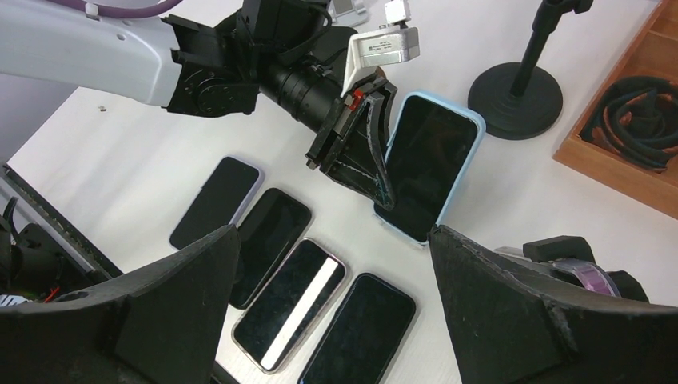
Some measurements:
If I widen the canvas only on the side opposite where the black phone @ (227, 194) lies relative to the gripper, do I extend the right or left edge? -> Right
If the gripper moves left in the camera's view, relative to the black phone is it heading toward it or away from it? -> Toward it
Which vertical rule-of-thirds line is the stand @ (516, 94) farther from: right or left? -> Left
